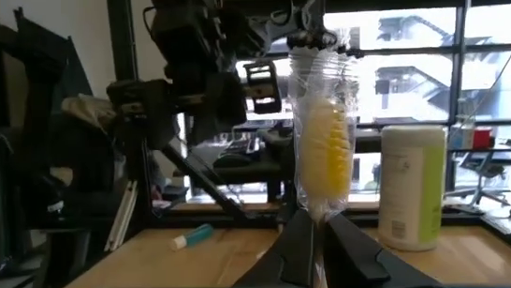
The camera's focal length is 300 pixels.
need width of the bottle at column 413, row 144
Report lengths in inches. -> 4.1
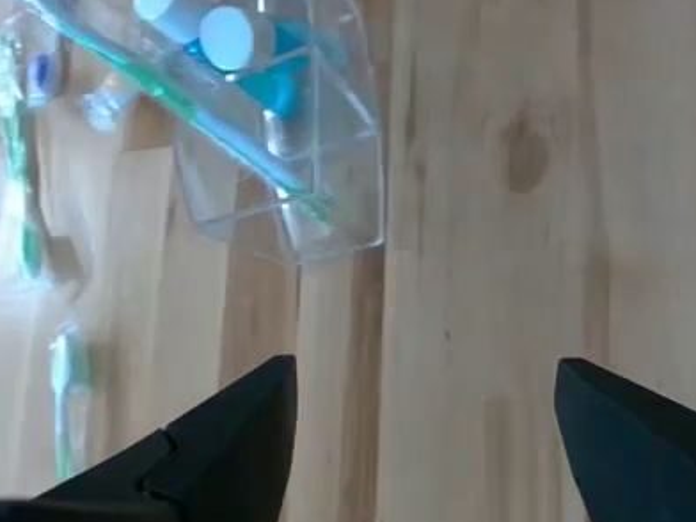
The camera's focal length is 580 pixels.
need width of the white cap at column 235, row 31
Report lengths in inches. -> 1.1
